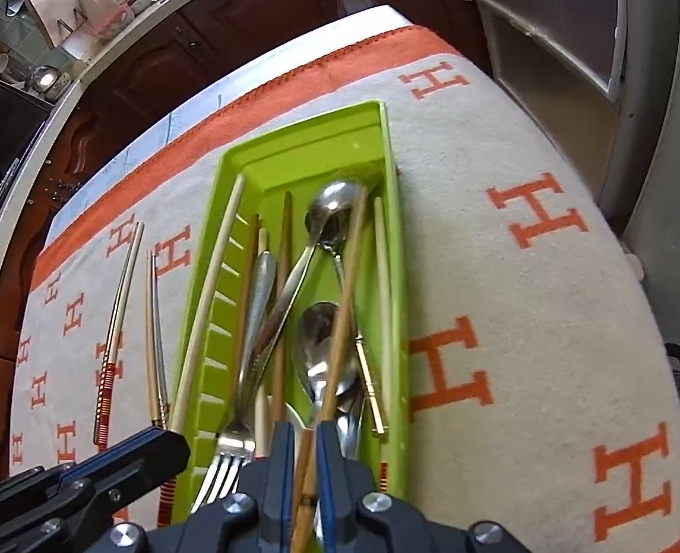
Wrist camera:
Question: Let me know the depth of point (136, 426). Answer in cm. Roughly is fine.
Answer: 23

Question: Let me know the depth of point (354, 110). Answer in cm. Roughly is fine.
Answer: 21

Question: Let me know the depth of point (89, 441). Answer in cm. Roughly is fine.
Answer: 24

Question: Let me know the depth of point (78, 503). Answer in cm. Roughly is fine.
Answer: 7

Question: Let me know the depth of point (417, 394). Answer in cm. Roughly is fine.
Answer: 17

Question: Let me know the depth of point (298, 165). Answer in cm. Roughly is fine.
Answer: 25

